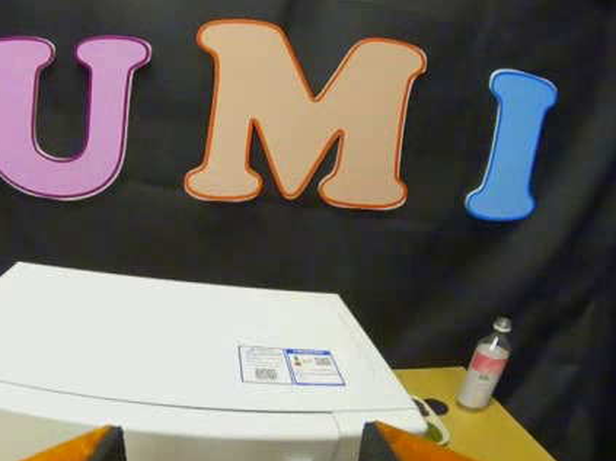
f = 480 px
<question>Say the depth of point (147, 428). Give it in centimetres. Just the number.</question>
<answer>26.0</answer>
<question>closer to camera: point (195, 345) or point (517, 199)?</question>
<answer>point (195, 345)</answer>
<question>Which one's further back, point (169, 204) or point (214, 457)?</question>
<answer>point (169, 204)</answer>
